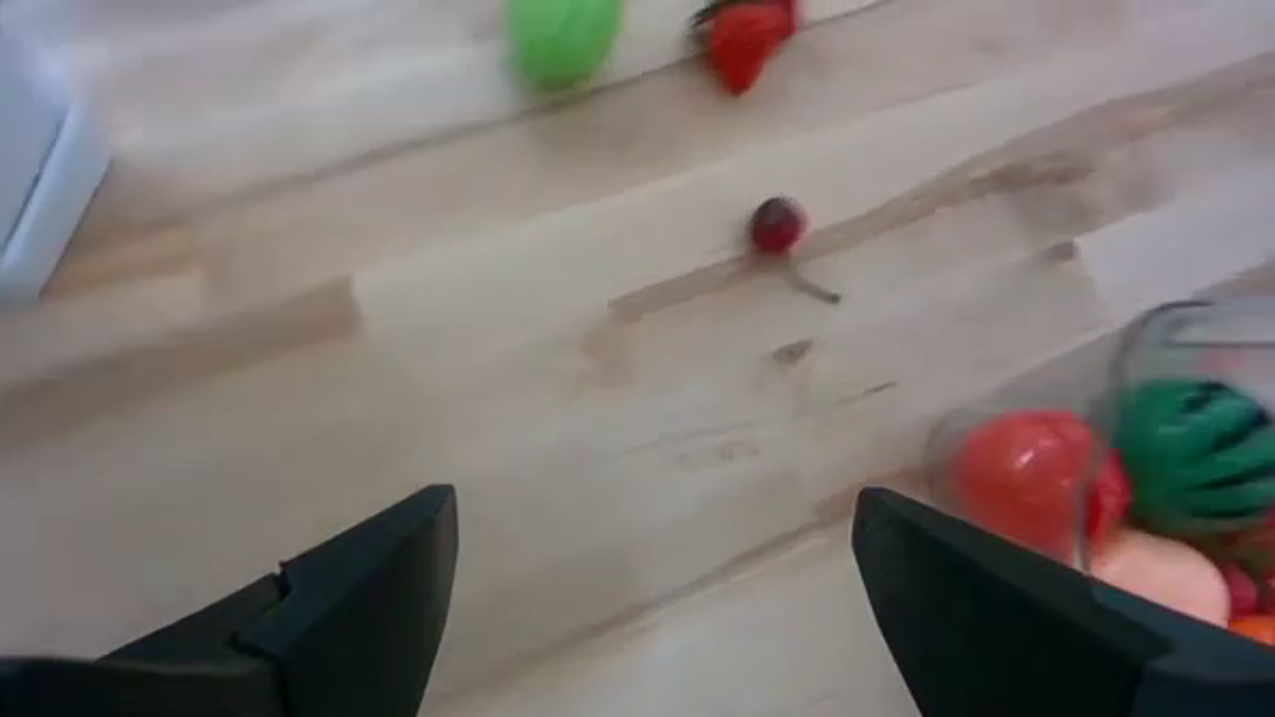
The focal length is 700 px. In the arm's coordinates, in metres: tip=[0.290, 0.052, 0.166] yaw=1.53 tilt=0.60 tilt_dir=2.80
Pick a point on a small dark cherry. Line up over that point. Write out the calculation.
Small dark cherry: at (776, 227)
Going straight down, the gripper lands at: (538, 539)
Offset right in the image ≈ 0.094 m
Offset up in the image ≈ 0.127 m
Image right, in the arm's axes = (cos(yaw), sin(yaw)) = (cos(1.53), sin(1.53)) = (0.041, 0.999)
Image up, in the arm's axes = (-sin(yaw), cos(yaw)) = (-0.999, 0.041)
Move = offset right × image right + offset up × image up = 0.094 × (0.041, 0.999) + 0.127 × (-0.999, 0.041) = (-0.123, 0.099) m
New position = tip + move = (0.290, 0.052) + (-0.123, 0.099) = (0.167, 0.151) m
Distance to move = √((-0.123)² + 0.099²) = 0.158 m
Lined up already (within 0.02 m)? 0.158 ≥ 0.02, so no
